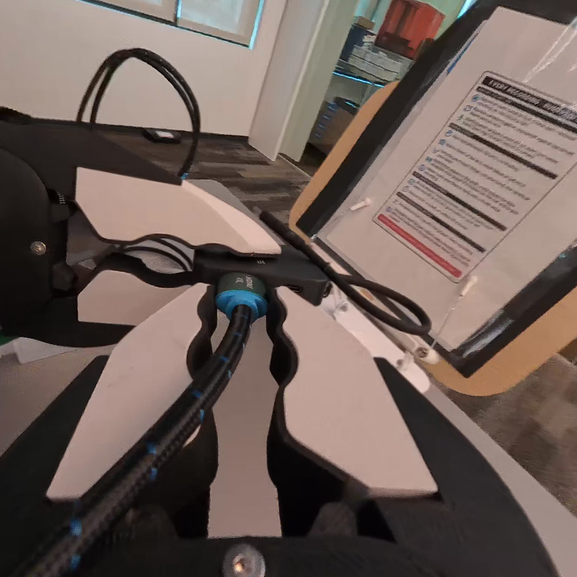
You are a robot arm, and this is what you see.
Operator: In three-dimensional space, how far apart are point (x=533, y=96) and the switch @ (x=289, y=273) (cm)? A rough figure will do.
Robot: 37 centimeters
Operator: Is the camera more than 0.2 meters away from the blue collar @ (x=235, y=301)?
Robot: no
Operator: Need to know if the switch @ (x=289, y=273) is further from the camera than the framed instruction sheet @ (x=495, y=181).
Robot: no
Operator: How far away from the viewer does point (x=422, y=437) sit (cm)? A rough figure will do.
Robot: 7 centimeters
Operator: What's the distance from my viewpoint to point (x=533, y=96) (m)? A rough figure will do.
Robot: 0.39 meters
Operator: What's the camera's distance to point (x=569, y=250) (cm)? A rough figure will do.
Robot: 36 centimeters
